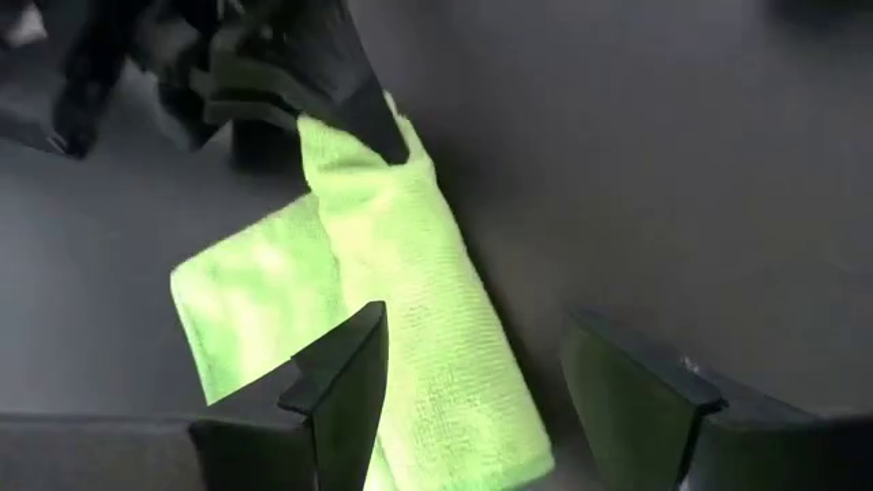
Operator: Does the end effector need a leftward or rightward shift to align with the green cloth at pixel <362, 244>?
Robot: left
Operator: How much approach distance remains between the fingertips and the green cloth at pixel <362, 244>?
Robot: 8.2 cm
